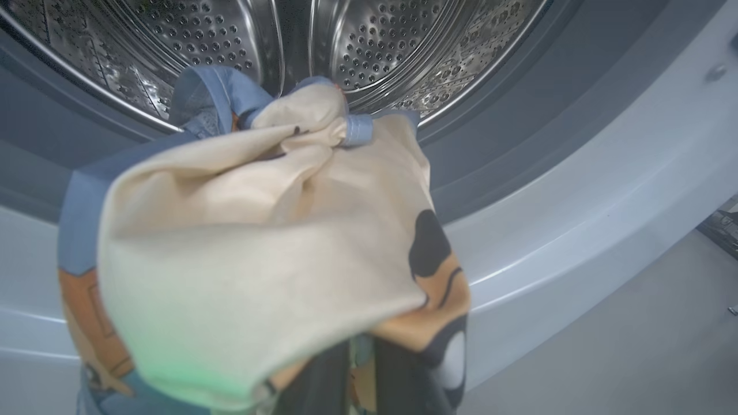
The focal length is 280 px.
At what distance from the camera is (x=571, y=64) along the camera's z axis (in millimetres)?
136

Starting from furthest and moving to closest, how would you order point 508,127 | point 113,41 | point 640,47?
point 113,41 → point 508,127 → point 640,47

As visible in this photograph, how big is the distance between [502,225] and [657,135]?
0.09 meters

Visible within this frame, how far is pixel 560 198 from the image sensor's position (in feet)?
0.51

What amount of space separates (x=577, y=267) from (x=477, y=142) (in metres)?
0.10

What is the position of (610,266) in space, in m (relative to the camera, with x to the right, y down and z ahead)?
(0.170, 0.047, 0.190)

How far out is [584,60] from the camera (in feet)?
0.42

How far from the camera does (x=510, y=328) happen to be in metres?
0.23

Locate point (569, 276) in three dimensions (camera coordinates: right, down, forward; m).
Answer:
(0.135, 0.052, 0.183)

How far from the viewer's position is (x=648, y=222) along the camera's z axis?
16.0cm

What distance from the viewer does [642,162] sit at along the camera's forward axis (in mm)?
149

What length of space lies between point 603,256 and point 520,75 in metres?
0.13

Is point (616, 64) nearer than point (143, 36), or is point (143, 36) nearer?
point (616, 64)

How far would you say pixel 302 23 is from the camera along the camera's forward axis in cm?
36.9

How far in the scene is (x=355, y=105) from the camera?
46.6cm

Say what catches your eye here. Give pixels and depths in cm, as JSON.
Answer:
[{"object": "drum", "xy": [374, 46], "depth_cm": 41.0}]

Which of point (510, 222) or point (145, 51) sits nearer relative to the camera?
point (510, 222)
